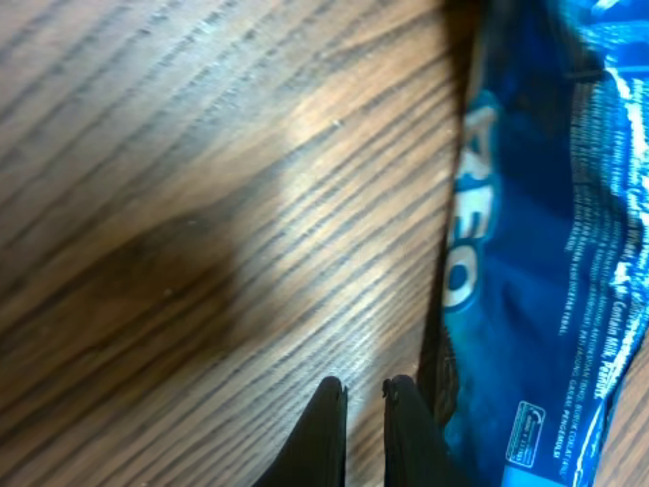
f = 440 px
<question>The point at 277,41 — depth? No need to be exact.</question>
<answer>11 centimeters.</answer>
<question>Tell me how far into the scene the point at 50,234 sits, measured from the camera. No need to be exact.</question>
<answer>10 centimeters.</answer>
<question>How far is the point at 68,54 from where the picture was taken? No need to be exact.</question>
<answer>9 centimeters.</answer>
